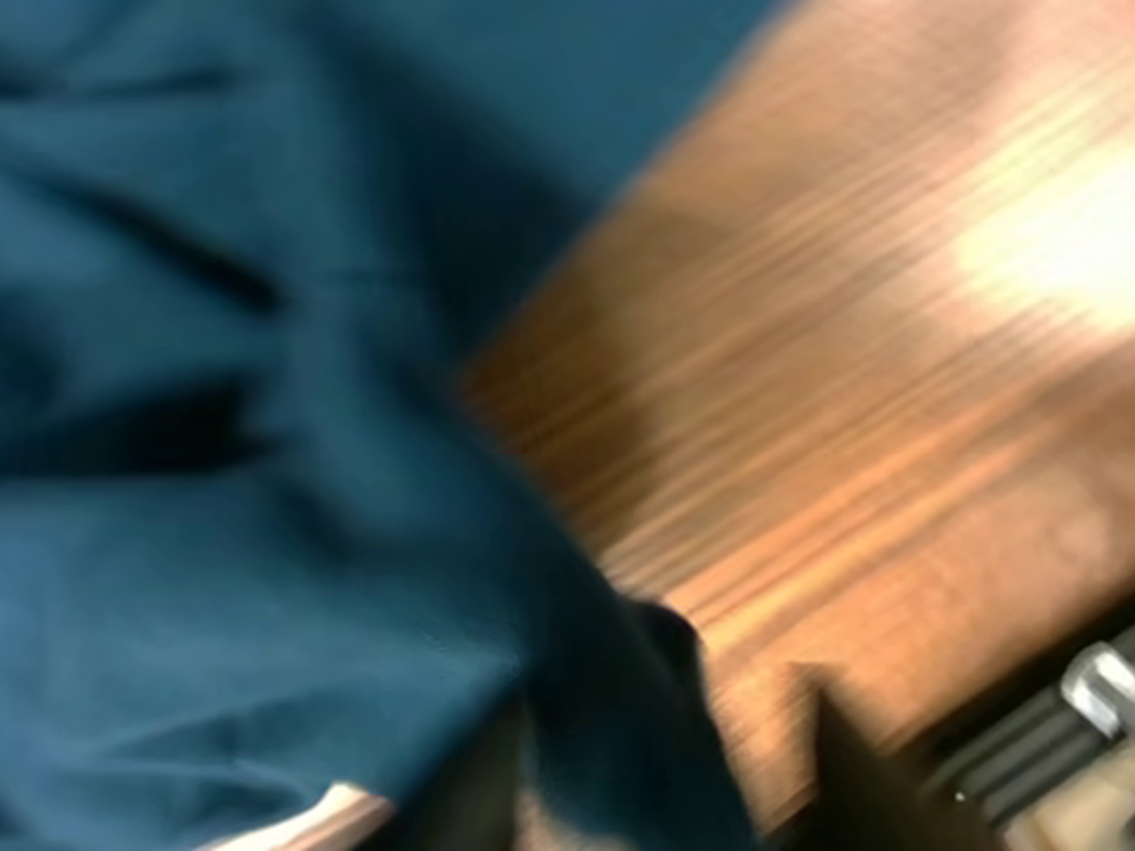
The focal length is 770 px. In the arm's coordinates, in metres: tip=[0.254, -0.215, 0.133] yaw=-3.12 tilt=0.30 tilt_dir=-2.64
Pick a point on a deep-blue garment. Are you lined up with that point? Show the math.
Deep-blue garment: pixel (258, 190)
Going straight down, the gripper lands at: (542, 392)
Error right in the picture ~ -0.066 m
Error up in the picture ~ 0.057 m
Picture right, in the arm's axes = (cos(yaw), sin(yaw)) = (cos(-3.12), sin(-3.12)) = (-1.000, -0.022)
Picture up, in the arm's axes = (-sin(yaw), cos(yaw)) = (0.022, -1.000)
Move = error right * picture right + error up * picture up = -0.066 * (-1.000, -0.022) + 0.057 * (0.022, -1.000) = (0.067, -0.056) m
New position = tip + move = (0.254, -0.215) + (0.067, -0.056) = (0.321, -0.271) m
Length of the move = sqrt(0.067**2 + (-0.056)**2) = 0.087 m
Lined up (within 0.02 m)? 0.087 >= 0.02, so no
